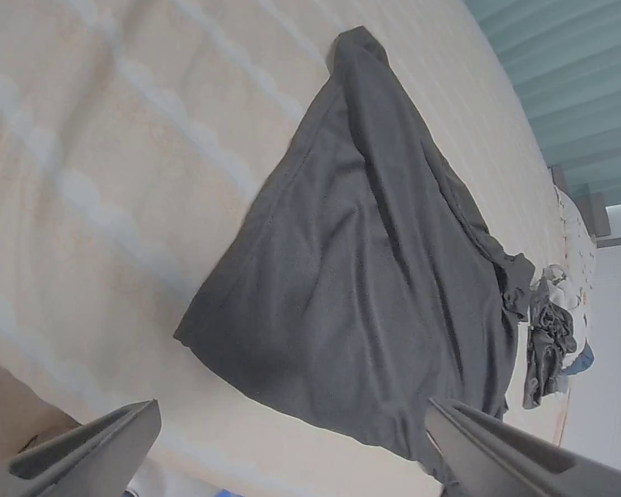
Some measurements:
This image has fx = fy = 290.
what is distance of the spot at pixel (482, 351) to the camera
Maybe 36.5 centimeters.
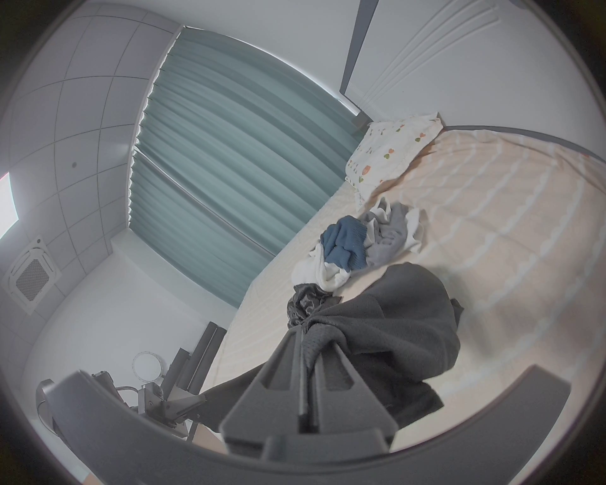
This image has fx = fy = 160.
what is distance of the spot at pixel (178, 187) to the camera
Maybe 169.6 centimeters.
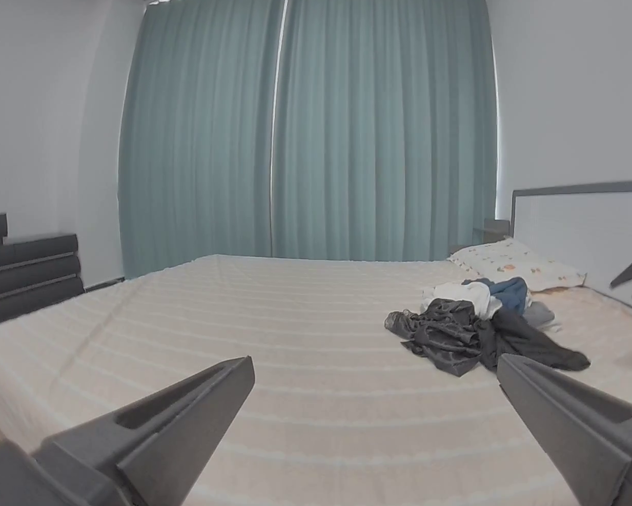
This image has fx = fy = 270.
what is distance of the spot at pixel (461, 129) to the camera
Maybe 163.5 centimeters.
